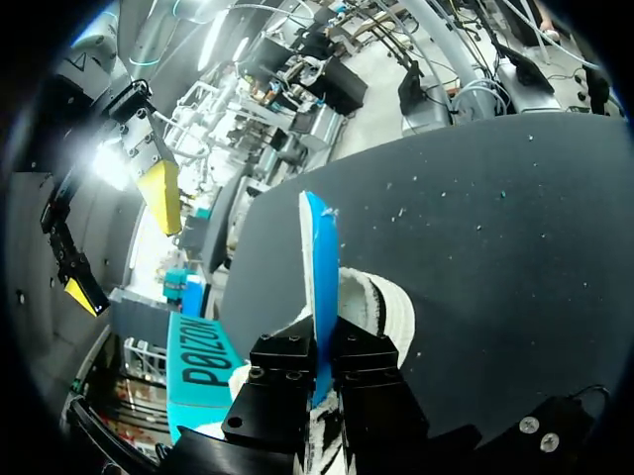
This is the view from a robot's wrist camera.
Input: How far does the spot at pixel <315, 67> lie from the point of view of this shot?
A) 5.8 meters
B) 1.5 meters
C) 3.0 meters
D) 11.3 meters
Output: B
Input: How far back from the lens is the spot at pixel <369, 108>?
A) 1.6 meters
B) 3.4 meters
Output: A
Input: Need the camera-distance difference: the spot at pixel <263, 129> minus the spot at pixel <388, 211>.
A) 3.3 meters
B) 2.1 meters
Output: A
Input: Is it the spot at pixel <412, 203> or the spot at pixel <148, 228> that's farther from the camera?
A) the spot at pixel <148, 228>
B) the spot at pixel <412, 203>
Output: A
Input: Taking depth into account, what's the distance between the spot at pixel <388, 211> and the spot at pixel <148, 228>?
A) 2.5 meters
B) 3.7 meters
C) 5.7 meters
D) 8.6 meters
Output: C
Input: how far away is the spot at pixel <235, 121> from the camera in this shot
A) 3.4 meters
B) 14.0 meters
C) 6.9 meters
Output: A
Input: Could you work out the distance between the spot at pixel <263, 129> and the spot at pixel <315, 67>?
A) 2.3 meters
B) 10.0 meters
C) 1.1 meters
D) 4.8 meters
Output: A
